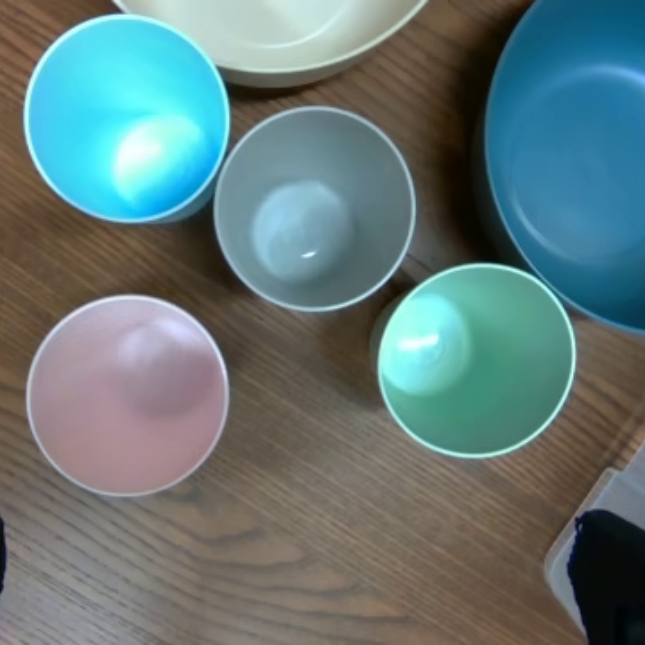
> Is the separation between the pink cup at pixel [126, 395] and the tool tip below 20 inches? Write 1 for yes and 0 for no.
1
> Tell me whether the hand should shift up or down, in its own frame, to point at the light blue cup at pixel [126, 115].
up
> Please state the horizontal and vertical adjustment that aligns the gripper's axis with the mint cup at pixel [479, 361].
right: 3.8 inches, down: 3.0 inches
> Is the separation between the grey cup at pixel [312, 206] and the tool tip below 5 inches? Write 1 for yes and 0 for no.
0
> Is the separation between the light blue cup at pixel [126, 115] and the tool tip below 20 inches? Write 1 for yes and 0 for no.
1
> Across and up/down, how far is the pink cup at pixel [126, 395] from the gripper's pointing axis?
left: 3.3 inches, down: 3.5 inches
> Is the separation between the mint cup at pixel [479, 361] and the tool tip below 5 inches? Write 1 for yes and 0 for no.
0
